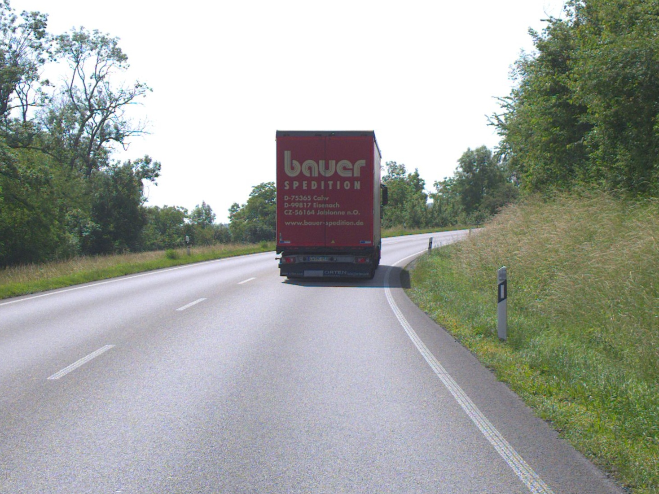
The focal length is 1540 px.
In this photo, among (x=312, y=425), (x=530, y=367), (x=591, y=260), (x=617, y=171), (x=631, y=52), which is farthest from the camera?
(x=617, y=171)

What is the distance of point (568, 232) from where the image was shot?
108ft

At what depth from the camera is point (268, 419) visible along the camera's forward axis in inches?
473

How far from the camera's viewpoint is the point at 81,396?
13560 millimetres

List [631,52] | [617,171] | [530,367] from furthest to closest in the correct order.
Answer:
[617,171] > [631,52] > [530,367]

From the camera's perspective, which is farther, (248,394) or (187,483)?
(248,394)

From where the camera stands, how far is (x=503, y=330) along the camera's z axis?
21755mm

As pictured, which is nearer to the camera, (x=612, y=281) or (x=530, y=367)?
(x=530, y=367)

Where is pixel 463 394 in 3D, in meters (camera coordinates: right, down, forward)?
(1.20, 1.32, 13.89)

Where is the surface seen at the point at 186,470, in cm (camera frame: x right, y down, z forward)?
(-89, 139, 957)

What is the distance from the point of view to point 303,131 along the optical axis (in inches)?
1538

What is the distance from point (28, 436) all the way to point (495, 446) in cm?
335

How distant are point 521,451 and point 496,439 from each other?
46cm

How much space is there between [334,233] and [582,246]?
447 inches

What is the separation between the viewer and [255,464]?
9832mm

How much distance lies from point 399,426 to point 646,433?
1830 mm

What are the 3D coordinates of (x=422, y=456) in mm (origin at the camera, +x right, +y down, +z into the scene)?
(615, 1380, 10184)

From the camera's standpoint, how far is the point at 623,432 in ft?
37.8

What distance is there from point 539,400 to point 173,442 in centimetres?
384

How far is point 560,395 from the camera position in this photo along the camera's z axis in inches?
545

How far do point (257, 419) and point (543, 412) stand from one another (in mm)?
2413

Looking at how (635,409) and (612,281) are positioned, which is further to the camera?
(612,281)

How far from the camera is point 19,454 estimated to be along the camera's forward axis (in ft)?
33.5
